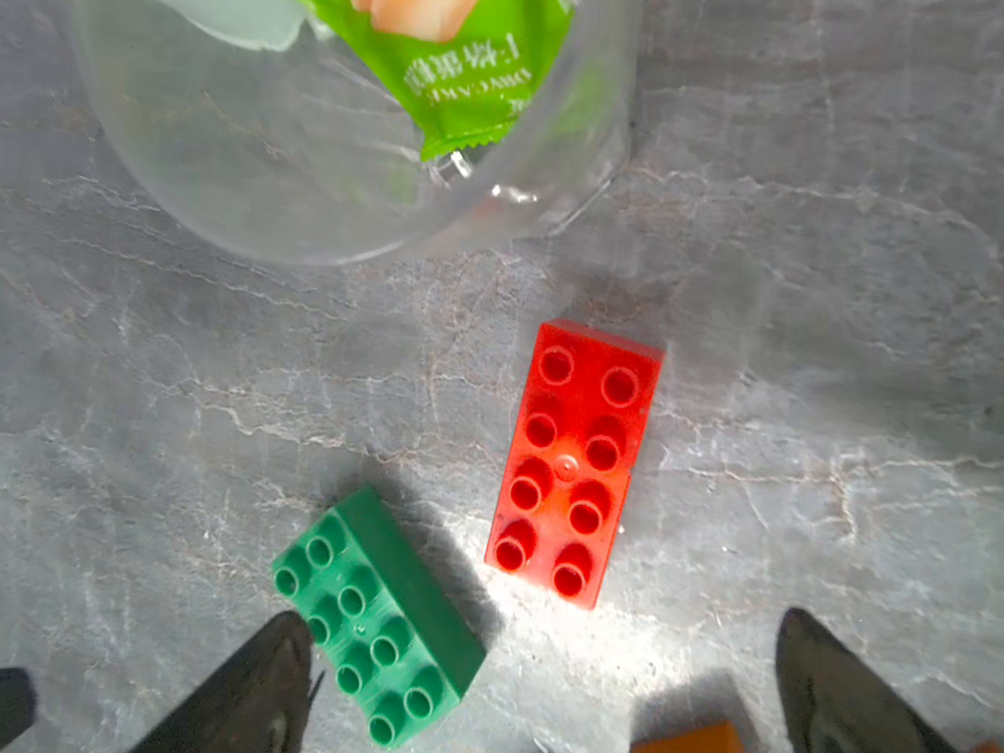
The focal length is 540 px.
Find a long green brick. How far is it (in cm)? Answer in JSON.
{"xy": [396, 639], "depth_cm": 15.1}
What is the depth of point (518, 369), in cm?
15.8
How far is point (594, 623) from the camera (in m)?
0.158
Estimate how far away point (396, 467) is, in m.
0.173
